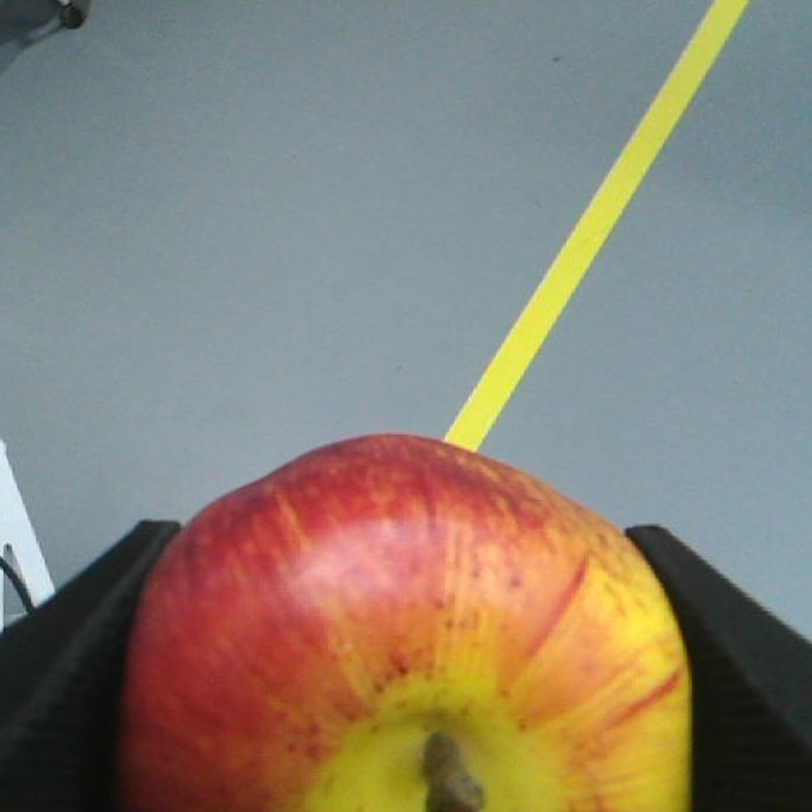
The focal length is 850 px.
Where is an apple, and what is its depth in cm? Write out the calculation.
Position in the image: (395, 627)
Edges: (134, 623), (673, 623)
Span in pixels = 673 − 134 = 539 px
Actual span ≈ 6.1 cm
Depth = focal length × actual span ÷ span in pixels = 850 × 6.1 ÷ 539 = 9.6 cm
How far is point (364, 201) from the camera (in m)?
1.592
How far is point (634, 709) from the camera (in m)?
0.091
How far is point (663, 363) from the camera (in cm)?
123.9
